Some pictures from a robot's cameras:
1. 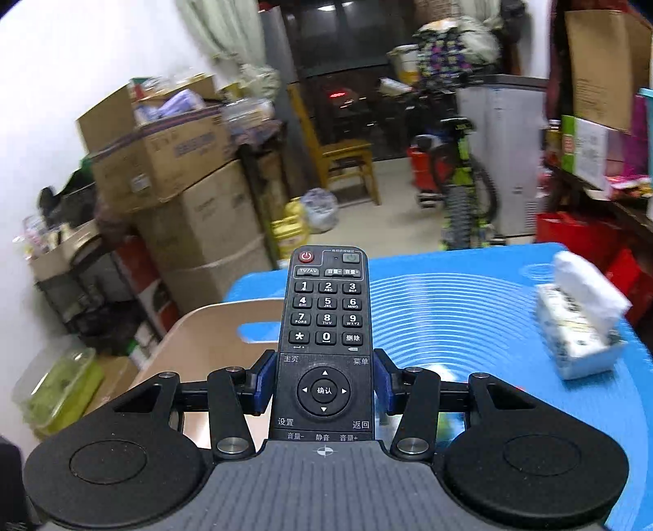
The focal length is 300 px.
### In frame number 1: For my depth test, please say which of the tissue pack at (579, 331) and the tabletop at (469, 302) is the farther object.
tabletop

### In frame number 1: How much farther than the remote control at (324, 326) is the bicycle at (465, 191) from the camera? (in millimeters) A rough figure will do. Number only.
553

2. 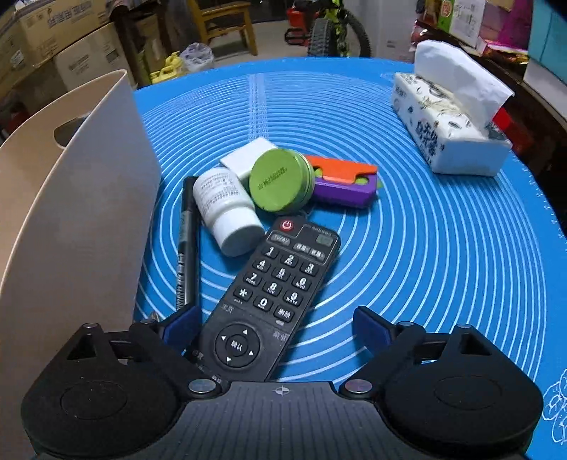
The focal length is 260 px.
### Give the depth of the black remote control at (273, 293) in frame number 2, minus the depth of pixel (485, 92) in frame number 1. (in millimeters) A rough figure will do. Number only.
-941

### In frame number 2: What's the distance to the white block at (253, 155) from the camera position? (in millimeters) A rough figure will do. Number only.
209

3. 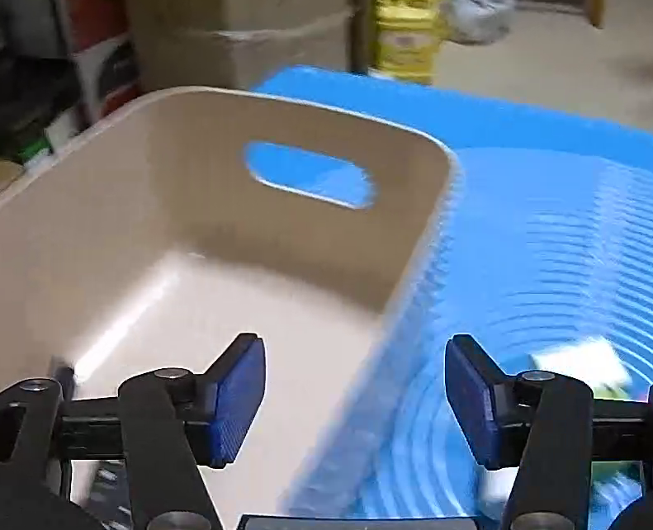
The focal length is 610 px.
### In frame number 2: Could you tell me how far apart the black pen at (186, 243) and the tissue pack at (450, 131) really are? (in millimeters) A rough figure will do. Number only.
235

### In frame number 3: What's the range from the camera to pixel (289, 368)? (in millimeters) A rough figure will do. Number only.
343

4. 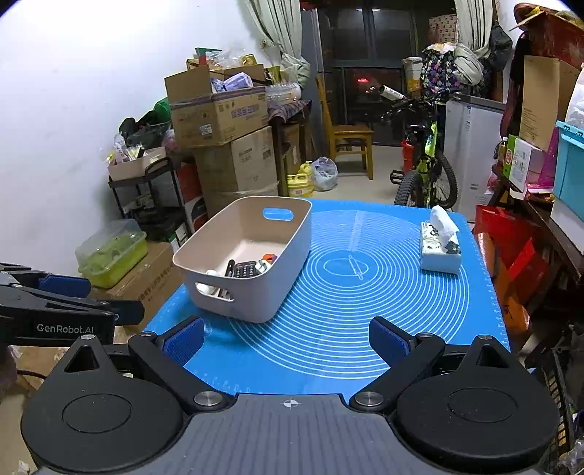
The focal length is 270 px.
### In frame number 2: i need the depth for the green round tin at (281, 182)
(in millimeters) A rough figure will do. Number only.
181

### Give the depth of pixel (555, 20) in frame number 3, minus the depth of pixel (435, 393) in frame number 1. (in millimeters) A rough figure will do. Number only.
1732

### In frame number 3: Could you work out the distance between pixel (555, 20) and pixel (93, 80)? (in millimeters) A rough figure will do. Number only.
1476

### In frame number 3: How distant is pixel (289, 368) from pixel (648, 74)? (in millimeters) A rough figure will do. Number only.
1623

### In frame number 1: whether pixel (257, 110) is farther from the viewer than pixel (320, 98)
No.

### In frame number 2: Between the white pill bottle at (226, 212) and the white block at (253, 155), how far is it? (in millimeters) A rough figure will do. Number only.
67

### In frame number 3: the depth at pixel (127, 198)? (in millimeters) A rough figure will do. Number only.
363

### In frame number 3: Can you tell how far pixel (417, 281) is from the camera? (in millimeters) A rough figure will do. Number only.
237

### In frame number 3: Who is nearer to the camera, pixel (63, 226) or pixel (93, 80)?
pixel (63, 226)

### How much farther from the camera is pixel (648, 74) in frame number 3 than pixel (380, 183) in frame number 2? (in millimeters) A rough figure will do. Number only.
1313

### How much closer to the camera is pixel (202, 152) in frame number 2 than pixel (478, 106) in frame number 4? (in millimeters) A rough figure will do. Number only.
845

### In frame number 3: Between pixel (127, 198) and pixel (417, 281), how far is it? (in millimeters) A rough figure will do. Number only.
206

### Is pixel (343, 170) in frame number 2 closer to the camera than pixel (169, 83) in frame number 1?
Yes.

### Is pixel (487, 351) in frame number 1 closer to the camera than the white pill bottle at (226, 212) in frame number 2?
No.

